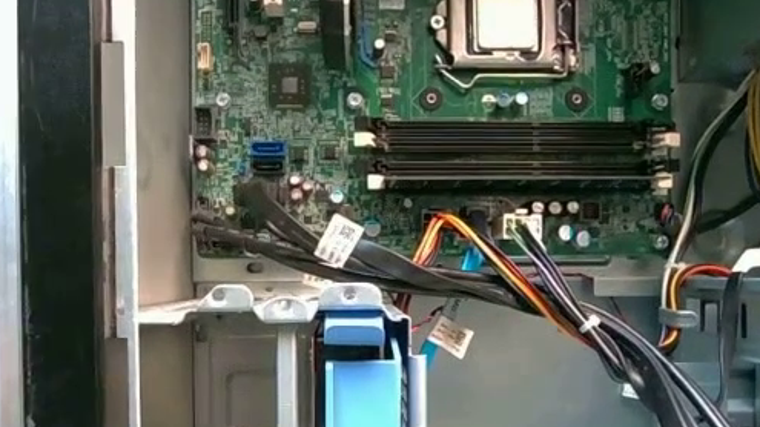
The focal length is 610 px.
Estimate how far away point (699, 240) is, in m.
0.32
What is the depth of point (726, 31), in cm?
28.1
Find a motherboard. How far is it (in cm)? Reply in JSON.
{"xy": [403, 65], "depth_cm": 30.7}
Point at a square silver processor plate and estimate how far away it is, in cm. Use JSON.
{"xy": [505, 14], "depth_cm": 30.2}
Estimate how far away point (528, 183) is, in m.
0.29
